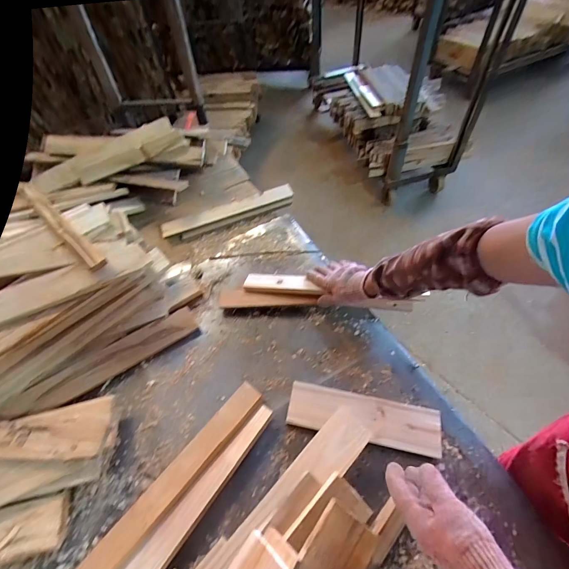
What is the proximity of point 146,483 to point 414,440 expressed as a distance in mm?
493

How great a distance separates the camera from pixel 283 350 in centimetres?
68.8

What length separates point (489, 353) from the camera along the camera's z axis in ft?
4.265

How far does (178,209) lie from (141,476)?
28.82 inches

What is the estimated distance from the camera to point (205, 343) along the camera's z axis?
0.706 metres

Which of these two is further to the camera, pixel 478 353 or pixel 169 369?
pixel 478 353

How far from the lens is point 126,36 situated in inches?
72.28

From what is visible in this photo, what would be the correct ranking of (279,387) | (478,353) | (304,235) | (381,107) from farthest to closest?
1. (381,107)
2. (478,353)
3. (304,235)
4. (279,387)

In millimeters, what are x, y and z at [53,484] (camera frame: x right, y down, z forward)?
(-398, 345, 524)

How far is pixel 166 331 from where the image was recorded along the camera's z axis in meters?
0.714

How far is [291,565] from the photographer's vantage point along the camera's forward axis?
1.194 feet

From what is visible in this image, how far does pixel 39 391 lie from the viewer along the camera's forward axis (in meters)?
0.664

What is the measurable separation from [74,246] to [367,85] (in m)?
1.788

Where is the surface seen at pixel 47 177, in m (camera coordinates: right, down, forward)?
(-0.775, -0.350, 0.992)

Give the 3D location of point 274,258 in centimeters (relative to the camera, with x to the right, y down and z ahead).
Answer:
(-2.7, -7.3, 84.3)

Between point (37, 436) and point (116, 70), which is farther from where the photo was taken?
point (116, 70)

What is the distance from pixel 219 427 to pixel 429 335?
44.26 inches

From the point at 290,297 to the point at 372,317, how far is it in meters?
0.197

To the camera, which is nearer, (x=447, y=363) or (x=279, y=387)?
(x=279, y=387)

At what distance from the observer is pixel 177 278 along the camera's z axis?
2.784 ft

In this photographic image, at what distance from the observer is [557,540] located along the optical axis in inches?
18.12

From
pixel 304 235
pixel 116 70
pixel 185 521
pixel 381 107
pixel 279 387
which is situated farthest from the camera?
pixel 116 70

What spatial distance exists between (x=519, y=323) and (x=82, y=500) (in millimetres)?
1550
